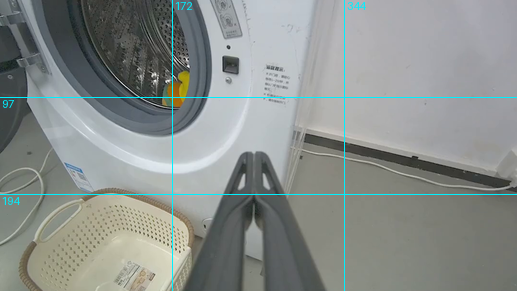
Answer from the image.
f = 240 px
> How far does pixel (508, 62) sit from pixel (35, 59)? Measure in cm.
My estimate is 110.3 centimeters.
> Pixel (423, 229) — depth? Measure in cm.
Somewhere near 67.9 centimeters.
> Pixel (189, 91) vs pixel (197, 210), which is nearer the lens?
Pixel (189, 91) is the nearer one.
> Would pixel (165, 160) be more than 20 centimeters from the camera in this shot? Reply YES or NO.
YES
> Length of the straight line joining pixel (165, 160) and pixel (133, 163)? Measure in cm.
Roughly 8.4 centimeters.
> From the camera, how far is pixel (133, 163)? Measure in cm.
It's roughly 49.7 centimeters from the lens.
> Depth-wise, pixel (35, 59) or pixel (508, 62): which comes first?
Pixel (35, 59) is closest.
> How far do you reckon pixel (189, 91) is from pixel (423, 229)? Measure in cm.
I get 73.6 centimeters.
